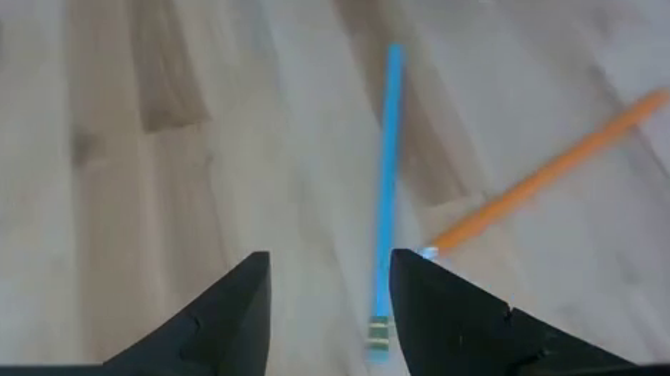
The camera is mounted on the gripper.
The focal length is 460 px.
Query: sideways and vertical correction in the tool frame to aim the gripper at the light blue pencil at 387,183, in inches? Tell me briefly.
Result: Move 1.6 in to the right and 1.1 in down.
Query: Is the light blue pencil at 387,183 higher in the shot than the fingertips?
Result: Yes.
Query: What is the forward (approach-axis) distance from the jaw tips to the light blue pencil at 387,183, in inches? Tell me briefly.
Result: I'd say 5.1 in.
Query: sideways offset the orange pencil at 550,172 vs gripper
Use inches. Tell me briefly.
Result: That's 4.8 in to the right.
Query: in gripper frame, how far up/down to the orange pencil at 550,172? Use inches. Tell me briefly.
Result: Go 0.8 in down.
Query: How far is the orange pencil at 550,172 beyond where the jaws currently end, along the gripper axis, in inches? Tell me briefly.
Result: 5.0 in.
